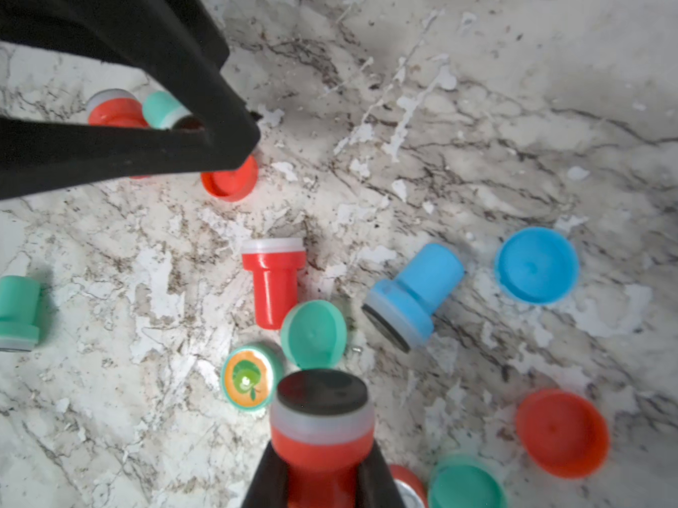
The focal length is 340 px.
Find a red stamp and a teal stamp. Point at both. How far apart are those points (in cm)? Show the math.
Red stamp: pixel (321, 438), depth ≈ 7.3 cm
Teal stamp: pixel (7, 312), depth ≈ 16.7 cm
Gap in the image plane ≈ 15.4 cm
Depth gap = 16.7 − 7.3 = 9.4 cm
Distance = √(gap in the image plane² + depth gap²) = √(15.4² + 9.4²) = 18.0 cm
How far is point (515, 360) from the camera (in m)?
0.13
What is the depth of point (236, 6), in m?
0.18
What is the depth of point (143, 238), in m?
0.17
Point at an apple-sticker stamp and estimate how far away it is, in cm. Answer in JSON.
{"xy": [248, 378], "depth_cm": 14.4}
